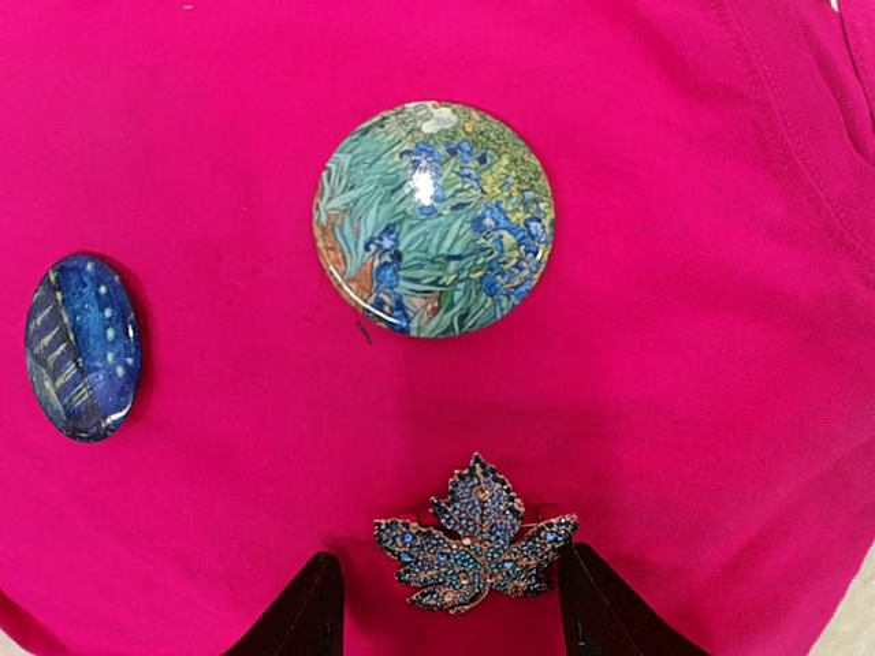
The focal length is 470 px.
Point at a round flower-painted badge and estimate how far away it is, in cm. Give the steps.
Pixel: (432, 212)
Edges: (315, 220), (554, 220)
Span in pixels = 554 - 315 = 239 px
True span ≈ 4.6 cm
Depth = focal length · true span / span in pixels = 470 · 4.6 / 239 = 9.0 cm
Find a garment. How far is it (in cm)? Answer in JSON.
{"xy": [676, 392], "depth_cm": 9.2}
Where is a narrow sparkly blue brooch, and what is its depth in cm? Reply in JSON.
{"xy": [457, 563], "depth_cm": 9.3}
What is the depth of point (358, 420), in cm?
9.4
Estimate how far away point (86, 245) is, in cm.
9.0
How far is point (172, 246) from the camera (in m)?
0.09
